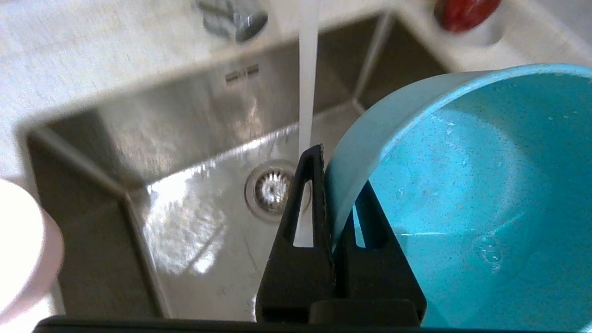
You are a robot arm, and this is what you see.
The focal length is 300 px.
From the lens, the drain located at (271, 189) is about 54 centimeters away.
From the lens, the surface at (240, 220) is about 51 centimeters away.
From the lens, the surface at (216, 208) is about 51 centimeters away.
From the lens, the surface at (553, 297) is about 13 centimeters away.
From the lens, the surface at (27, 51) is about 37 centimeters away.
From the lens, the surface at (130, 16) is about 41 centimeters away.
